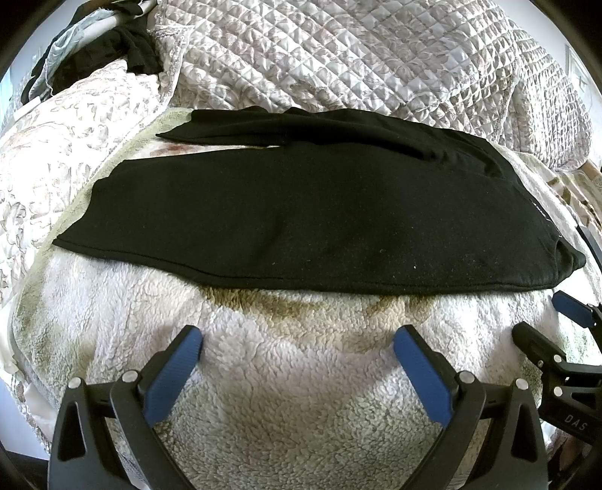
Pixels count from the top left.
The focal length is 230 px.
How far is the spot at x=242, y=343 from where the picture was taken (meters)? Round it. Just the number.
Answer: 0.10
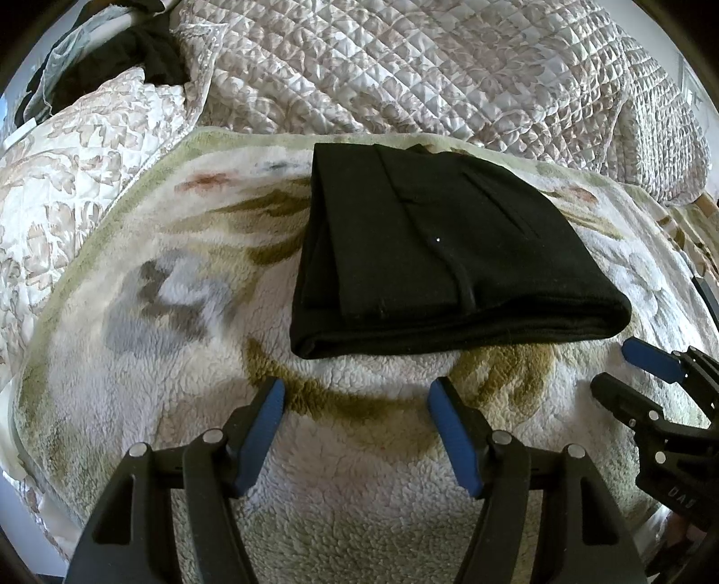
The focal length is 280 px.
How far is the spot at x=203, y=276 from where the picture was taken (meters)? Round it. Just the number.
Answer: 0.15
